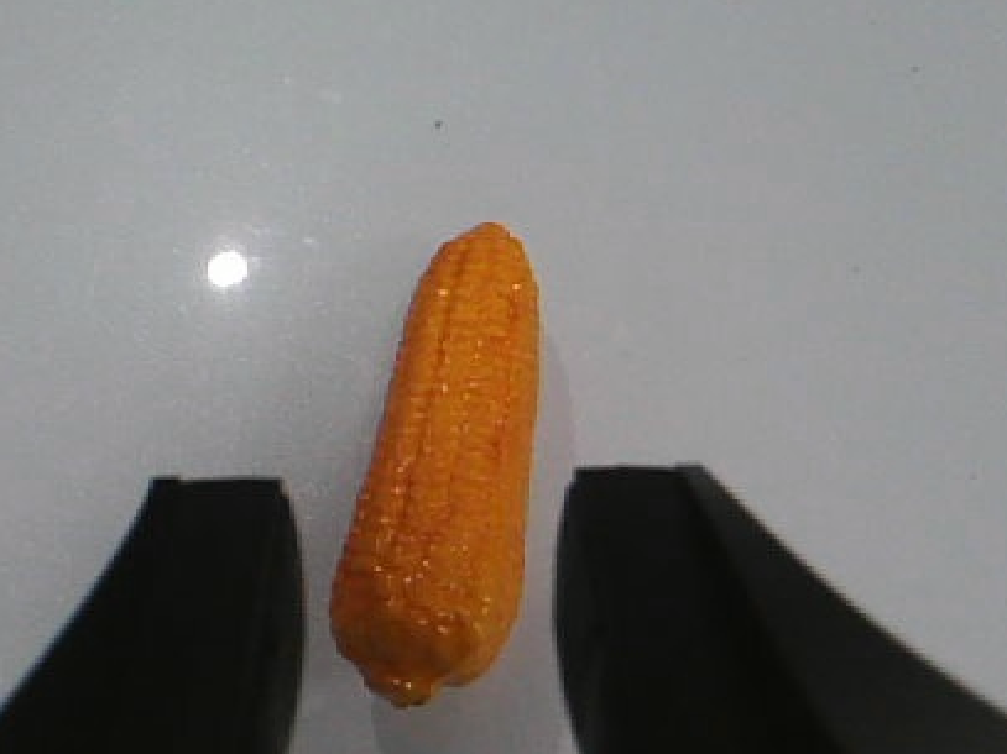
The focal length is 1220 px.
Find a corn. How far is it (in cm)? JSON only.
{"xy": [429, 572], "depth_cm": 28.2}
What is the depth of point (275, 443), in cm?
35.9
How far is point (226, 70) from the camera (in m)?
0.44
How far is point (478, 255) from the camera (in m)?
0.35
